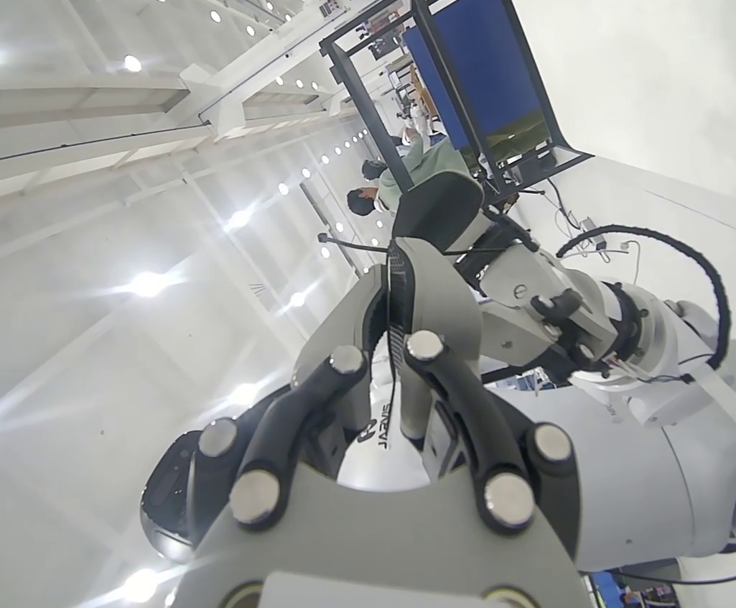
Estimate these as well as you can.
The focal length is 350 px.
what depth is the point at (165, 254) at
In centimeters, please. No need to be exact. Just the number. 436
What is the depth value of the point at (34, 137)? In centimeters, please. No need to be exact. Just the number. 324
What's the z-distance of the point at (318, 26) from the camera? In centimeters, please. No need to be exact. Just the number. 438
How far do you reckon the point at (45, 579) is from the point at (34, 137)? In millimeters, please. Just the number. 4223
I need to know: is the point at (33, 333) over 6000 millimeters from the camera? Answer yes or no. no
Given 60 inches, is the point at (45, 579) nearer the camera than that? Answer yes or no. no
